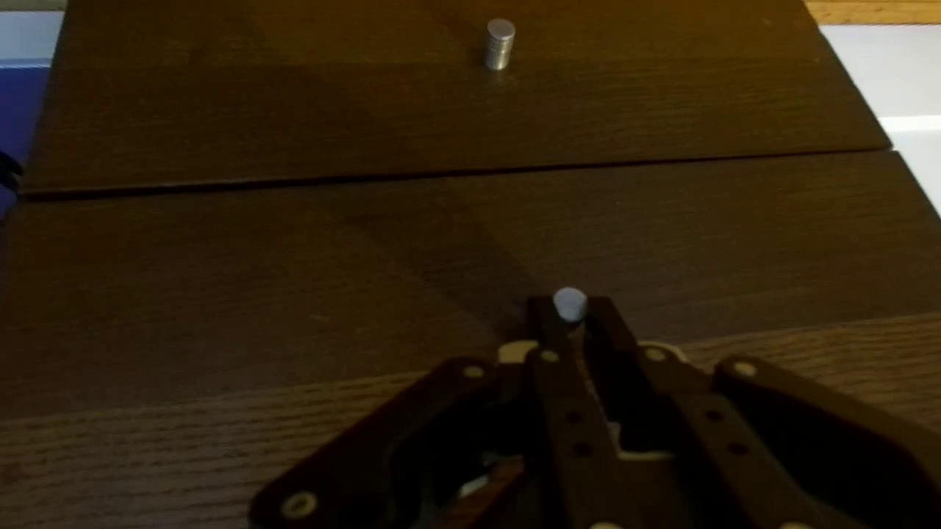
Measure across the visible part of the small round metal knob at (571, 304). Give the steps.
Real size ≈ 1.2 cm
Endpoints: (563, 287), (580, 321)
Size in the image = √((580 - 563)² + (321 - 287)²) = 38 px
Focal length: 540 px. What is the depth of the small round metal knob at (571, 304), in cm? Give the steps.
Depth = focal length × real size / size in the image = 540 × 1.2 / 38 = 17.1 cm
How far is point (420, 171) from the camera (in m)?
0.198
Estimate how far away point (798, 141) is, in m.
0.223
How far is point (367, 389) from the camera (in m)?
0.160
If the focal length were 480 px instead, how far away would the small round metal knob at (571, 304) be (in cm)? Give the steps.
Depth = focal length × real size / size in the image = 480 × 1.2 / 38 = 15.2 cm
